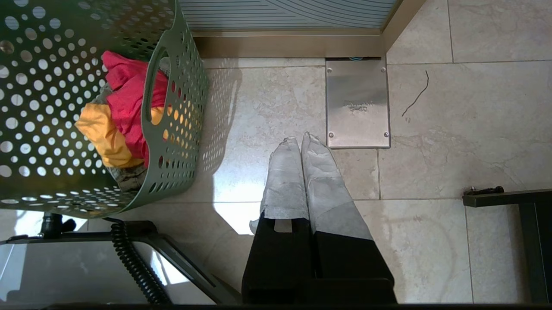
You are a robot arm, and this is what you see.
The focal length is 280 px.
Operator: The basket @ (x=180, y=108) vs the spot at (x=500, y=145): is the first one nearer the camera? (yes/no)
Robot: Yes
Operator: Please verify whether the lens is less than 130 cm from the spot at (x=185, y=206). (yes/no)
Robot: Yes
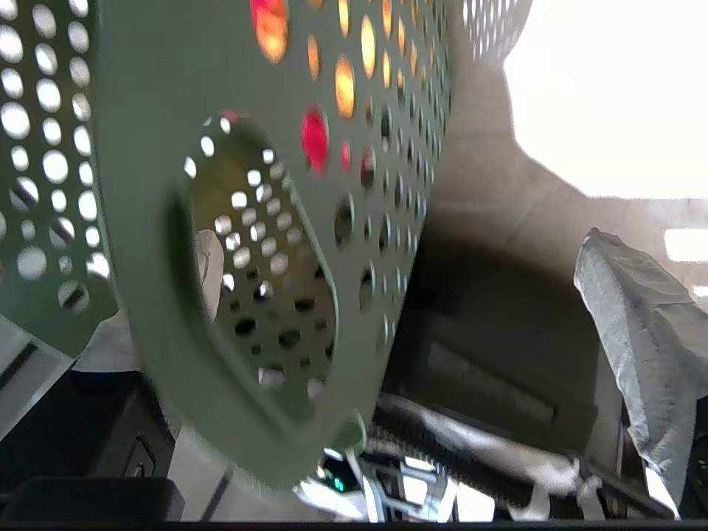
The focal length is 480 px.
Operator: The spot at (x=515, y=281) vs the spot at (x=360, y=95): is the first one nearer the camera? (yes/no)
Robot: No
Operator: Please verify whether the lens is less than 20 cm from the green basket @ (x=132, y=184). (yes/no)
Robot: Yes
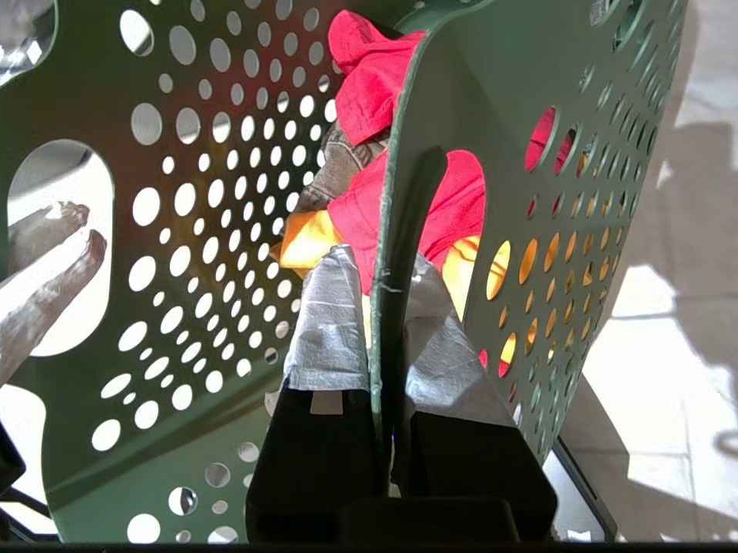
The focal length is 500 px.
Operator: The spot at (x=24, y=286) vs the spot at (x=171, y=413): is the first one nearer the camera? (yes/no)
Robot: Yes
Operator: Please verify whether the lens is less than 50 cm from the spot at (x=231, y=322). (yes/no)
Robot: Yes
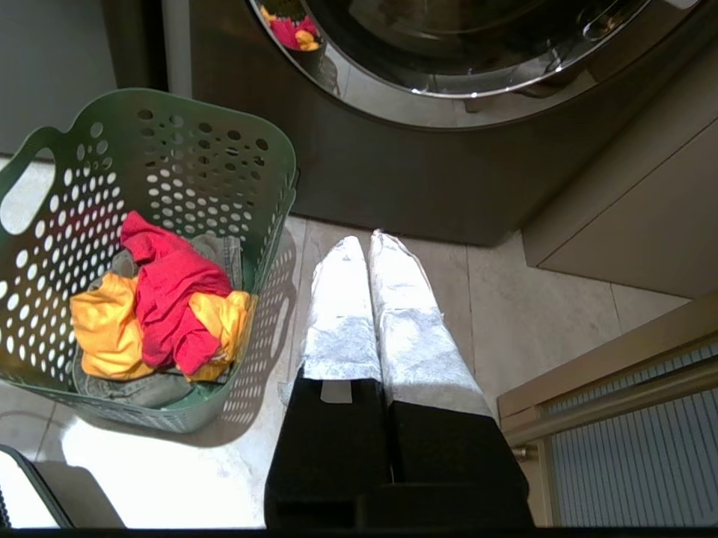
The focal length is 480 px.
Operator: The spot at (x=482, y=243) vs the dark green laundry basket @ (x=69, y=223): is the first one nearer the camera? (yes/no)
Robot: No
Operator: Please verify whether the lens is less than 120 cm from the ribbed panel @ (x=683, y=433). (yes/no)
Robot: Yes
